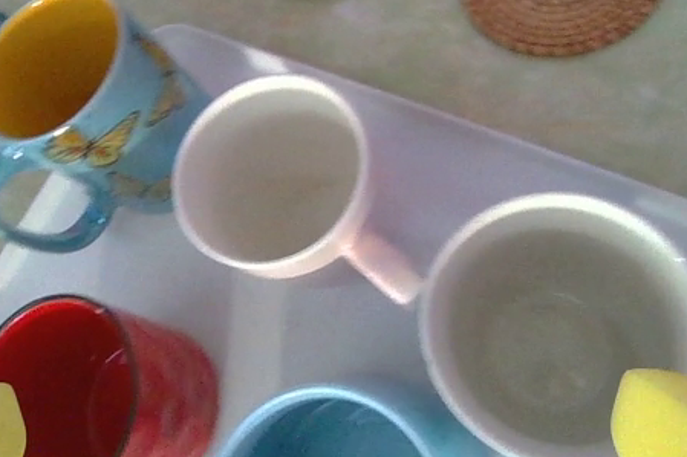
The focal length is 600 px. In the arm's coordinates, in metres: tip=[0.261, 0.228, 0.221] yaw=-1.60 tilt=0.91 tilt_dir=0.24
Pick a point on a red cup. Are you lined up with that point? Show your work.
Red cup: pixel (115, 388)
Spot straight below the gripper: (453, 426)
Error right in the image ≈ -0.181 m
Error up in the image ≈ 0.024 m
Image right, in the arm's axes = (cos(yaw), sin(yaw)) = (cos(-1.60), sin(-1.60)) = (-0.029, -1.000)
Image up, in the arm's axes = (-sin(yaw), cos(yaw)) = (1.000, -0.029)
Move = error right × image right + error up × image up = -0.181 × (-0.029, -1.000) + 0.024 × (1.000, -0.029) = (0.029, 0.180) m
Goal = tip + move = (0.261, 0.228) + (0.029, 0.180) = (0.290, 0.408) m
Distance to move = √(0.029² + 0.180²) = 0.182 m
Lined up (within 0.02 m)? 0.182 ≥ 0.02, so no
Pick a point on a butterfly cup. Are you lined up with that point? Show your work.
Butterfly cup: pixel (120, 109)
Spot straight below the gripper: (453, 426)
Error right in the image ≈ -0.124 m
Error up in the image ≈ 0.133 m
Image right, in the arm's axes = (cos(yaw), sin(yaw)) = (cos(-1.60), sin(-1.60)) = (-0.029, -1.000)
Image up, in the arm's axes = (-sin(yaw), cos(yaw)) = (1.000, -0.029)
Move = error right × image right + error up × image up = -0.124 × (-0.029, -1.000) + 0.133 × (1.000, -0.029) = (0.137, 0.120) m
Goal = tip + move = (0.261, 0.228) + (0.137, 0.120) = (0.398, 0.348) m
Distance to move = √(0.137² + 0.120²) = 0.182 m
Lined up (within 0.02 m)? 0.182 ≥ 0.02, so no
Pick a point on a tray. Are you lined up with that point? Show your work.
Tray: pixel (276, 335)
Spot straight below the gripper: (453, 426)
Error right in the image ≈ -0.091 m
Error up in the image ≈ 0.047 m
Image right, in the arm's axes = (cos(yaw), sin(yaw)) = (cos(-1.60), sin(-1.60)) = (-0.029, -1.000)
Image up, in the arm's axes = (-sin(yaw), cos(yaw)) = (1.000, -0.029)
Move = error right × image right + error up × image up = -0.091 × (-0.029, -1.000) + 0.047 × (1.000, -0.029) = (0.050, 0.090) m
Goal = tip + move = (0.261, 0.228) + (0.050, 0.090) = (0.311, 0.318) m
Distance to move = √(0.050² + 0.090²) = 0.103 m
Lined up (within 0.02 m)? 0.103 ≥ 0.02, so no
